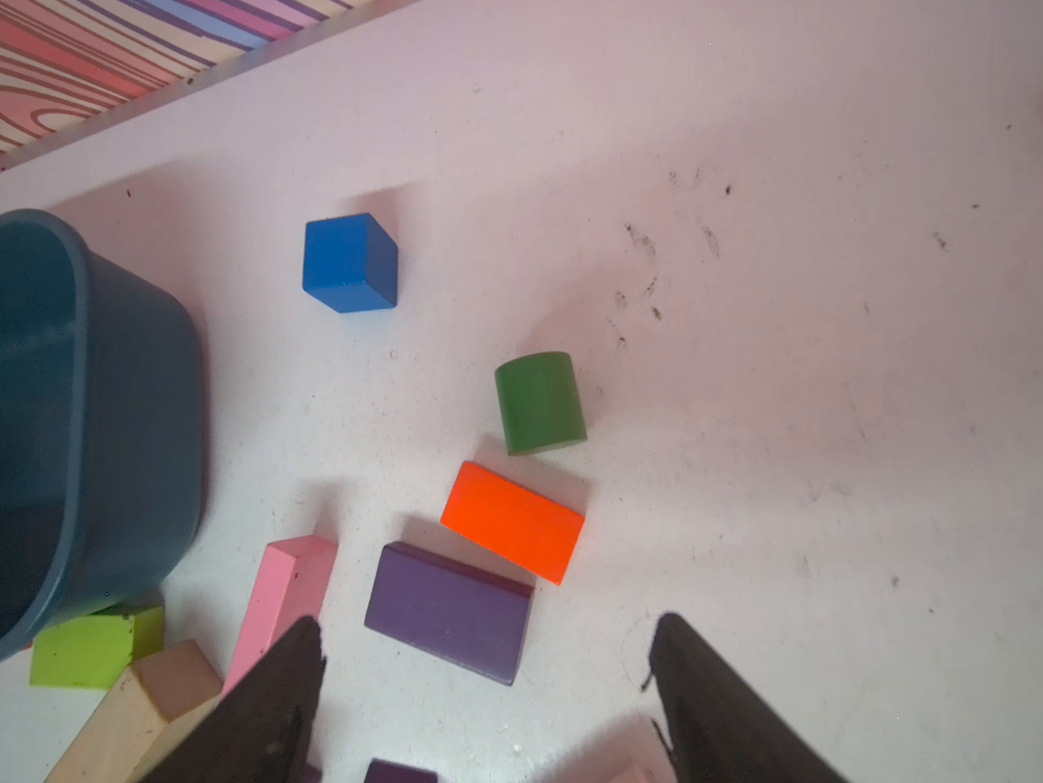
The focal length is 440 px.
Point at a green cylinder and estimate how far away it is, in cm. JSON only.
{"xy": [538, 401], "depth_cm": 15.6}
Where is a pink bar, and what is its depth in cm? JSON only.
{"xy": [288, 590], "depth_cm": 17.0}
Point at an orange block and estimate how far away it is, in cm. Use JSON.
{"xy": [514, 522], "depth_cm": 16.6}
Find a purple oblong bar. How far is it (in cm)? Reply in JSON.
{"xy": [451, 610], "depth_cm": 16.7}
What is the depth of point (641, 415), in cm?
17.2
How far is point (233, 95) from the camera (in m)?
0.259
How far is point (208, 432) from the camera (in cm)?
22.3
